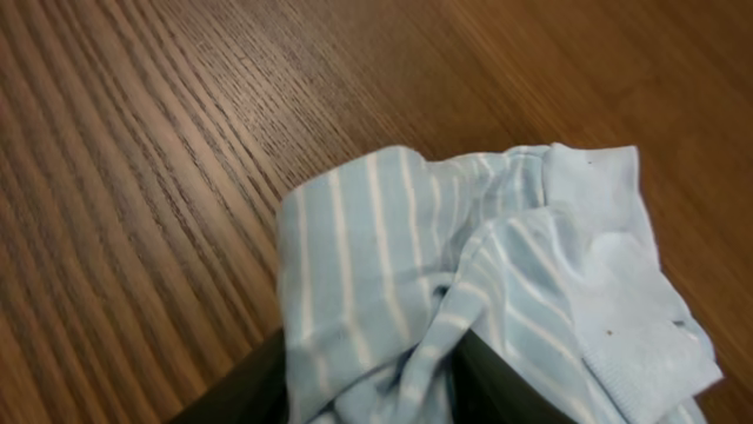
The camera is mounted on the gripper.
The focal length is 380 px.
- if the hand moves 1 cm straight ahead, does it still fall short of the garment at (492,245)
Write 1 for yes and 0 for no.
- 1
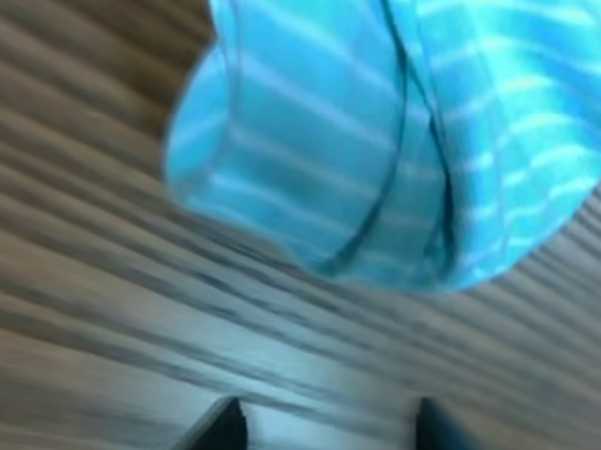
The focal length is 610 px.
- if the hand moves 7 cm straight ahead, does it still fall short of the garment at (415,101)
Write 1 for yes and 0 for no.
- 0
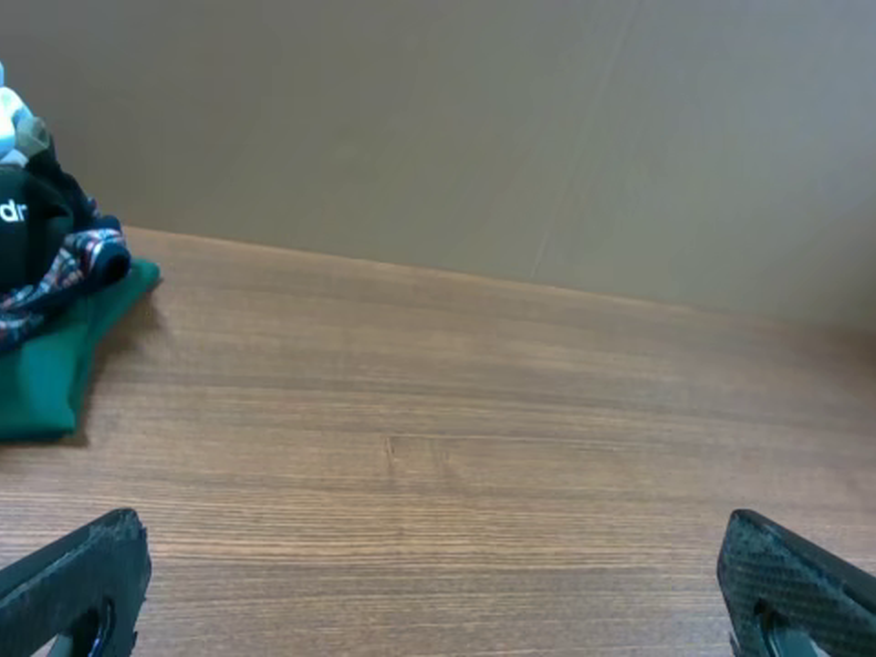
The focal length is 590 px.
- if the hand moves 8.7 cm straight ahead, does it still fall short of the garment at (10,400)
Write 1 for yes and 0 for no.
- 1
